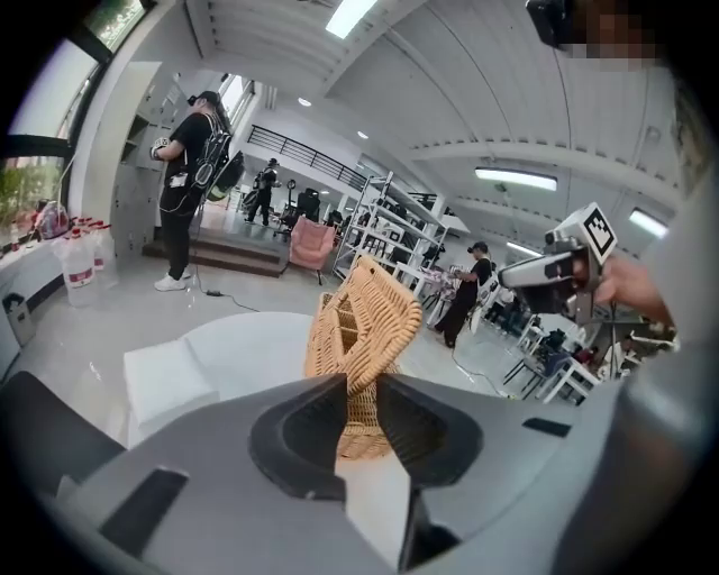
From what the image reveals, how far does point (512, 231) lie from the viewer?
11.153 ft

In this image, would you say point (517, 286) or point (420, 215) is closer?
point (517, 286)

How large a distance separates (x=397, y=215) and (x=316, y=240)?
146.1 centimetres

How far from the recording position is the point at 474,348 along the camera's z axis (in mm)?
2496

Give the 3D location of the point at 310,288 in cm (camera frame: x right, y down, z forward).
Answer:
(-67.6, -2.1, 224.8)

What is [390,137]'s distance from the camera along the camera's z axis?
93.38 inches

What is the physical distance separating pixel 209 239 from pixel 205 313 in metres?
1.39

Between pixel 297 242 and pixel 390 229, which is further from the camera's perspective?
pixel 390 229

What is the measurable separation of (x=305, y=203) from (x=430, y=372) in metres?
3.76

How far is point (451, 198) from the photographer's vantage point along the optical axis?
3.54m

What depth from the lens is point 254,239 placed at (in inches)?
92.38

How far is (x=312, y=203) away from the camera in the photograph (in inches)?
132.97

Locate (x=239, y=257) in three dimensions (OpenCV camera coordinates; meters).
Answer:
(-1.569, -0.417, 1.912)

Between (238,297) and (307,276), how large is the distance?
1.25 metres

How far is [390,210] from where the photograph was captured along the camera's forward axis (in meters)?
2.72

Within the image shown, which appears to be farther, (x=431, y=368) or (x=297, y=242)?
(x=297, y=242)

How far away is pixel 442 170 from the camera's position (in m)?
2.82
